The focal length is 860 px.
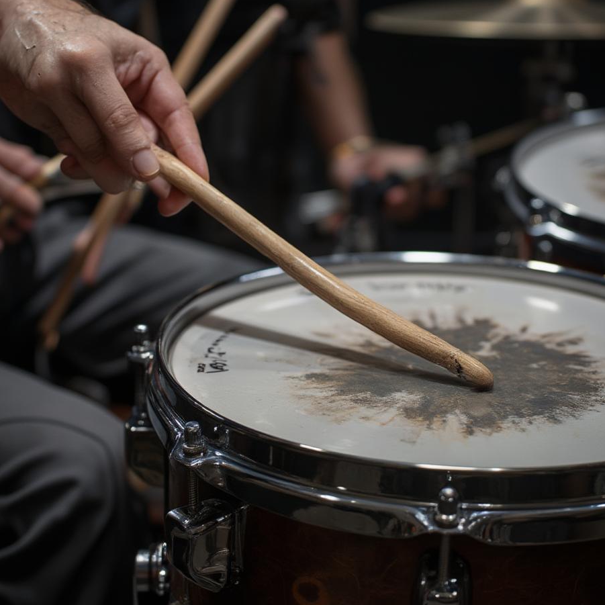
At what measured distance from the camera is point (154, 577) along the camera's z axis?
0.62m

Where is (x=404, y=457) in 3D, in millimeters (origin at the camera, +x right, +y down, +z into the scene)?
(59, 90, 502)

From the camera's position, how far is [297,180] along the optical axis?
2019mm

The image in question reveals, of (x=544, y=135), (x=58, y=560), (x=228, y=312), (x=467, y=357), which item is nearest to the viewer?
(x=467, y=357)

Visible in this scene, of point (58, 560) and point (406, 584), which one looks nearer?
point (406, 584)

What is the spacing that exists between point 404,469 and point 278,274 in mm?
335

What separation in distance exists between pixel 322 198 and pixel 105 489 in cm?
174

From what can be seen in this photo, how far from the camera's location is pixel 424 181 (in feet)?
4.96

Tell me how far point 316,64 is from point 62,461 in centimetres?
95

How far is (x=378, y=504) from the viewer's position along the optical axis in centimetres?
48

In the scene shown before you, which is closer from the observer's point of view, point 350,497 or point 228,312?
point 350,497

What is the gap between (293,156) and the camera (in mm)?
2006

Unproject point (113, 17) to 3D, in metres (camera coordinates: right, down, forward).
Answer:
(-0.28, -0.42, 1.26)

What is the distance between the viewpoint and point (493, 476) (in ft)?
1.54

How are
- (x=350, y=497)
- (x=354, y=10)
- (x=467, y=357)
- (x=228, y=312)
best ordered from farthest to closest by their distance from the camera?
(x=354, y=10) > (x=228, y=312) > (x=467, y=357) > (x=350, y=497)

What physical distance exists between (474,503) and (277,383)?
18cm

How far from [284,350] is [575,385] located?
21 centimetres

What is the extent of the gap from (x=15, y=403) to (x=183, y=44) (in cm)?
93

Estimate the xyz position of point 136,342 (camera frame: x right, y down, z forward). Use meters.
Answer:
(-0.13, 0.03, 0.67)

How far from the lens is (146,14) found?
1.37 meters

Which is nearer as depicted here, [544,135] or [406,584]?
[406,584]

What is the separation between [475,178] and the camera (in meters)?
2.23

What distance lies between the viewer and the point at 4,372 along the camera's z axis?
3.16 ft
